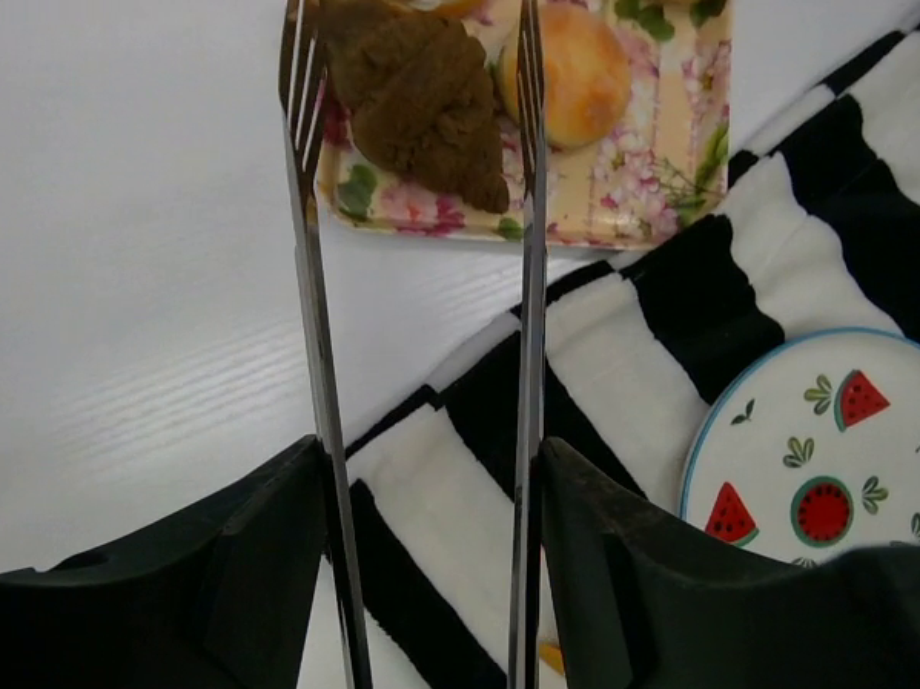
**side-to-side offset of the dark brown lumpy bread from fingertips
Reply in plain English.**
Should be 1.2 centimetres to the left.

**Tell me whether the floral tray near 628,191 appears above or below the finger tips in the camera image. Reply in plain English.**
In the camera image, the floral tray near 628,191 is above the finger tips.

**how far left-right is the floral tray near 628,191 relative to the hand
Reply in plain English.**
Probably 9.8 centimetres to the right.

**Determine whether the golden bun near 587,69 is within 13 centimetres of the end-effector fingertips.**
No

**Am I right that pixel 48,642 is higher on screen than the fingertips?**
No.

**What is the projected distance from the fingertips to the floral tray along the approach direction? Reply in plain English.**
Roughly 19.7 centimetres.

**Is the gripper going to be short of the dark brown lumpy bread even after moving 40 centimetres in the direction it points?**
No

